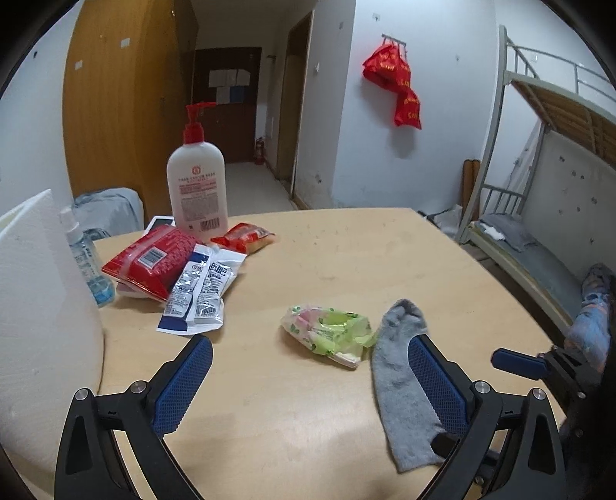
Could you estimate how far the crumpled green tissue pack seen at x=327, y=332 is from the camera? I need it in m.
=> Roughly 0.197 metres.
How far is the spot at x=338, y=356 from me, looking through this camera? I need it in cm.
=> Roughly 19.1 centimetres from the viewpoint.
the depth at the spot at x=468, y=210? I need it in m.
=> Close to 1.206 metres.
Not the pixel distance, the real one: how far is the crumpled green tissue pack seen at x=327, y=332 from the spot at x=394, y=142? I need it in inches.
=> It comes to 65.9 inches.
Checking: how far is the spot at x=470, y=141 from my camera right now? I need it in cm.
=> Roughly 160.3 centimetres.
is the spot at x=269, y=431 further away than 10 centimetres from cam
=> Yes
